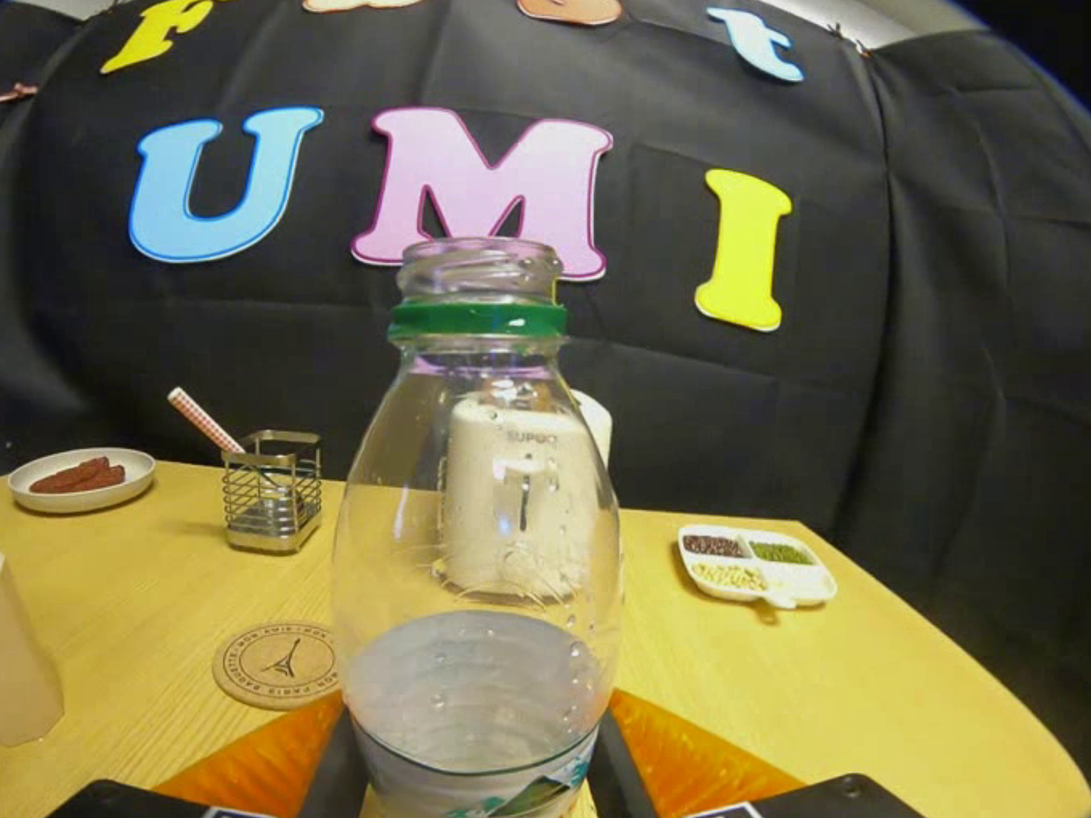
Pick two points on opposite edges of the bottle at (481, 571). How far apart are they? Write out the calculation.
Real span: about 5.8 cm
Edges: (334, 571), (621, 571)
Apparent span = 621 - 334 = 287 px
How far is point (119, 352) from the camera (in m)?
0.689
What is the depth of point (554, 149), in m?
0.594
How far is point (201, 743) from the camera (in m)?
0.210
